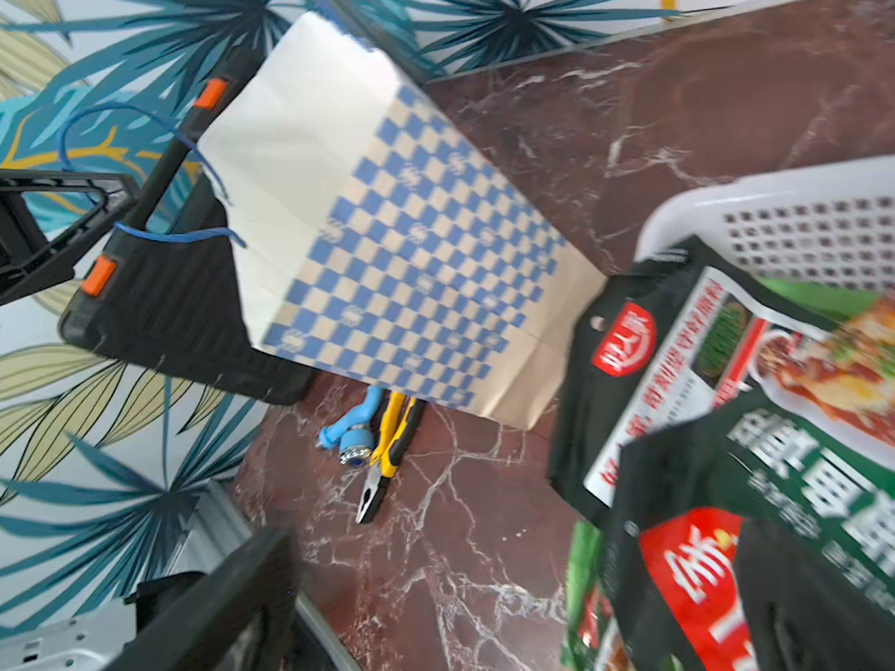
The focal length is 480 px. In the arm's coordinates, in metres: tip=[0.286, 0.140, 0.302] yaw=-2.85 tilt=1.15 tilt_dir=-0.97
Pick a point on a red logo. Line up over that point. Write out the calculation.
Red logo: at (626, 348)
Going straight down, the gripper lands at: (783, 593)
Error right in the image ≈ -0.036 m
Error up in the image ≈ 0.118 m
Image right, in the arm's axes = (cos(yaw), sin(yaw)) = (cos(-2.85), sin(-2.85)) = (-0.958, -0.287)
Image up, in the arm's axes = (-sin(yaw), cos(yaw)) = (0.287, -0.958)
Move = error right × image right + error up × image up = -0.036 × (-0.958, -0.287) + 0.118 × (0.287, -0.958) = (0.068, -0.103) m
New position = tip + move = (0.286, 0.140) + (0.068, -0.103) = (0.354, 0.037) m
Distance to move = √(0.068² + (-0.103)²) = 0.123 m
Already lined up (within 0.02 m)? 0.123 ≥ 0.02, so no
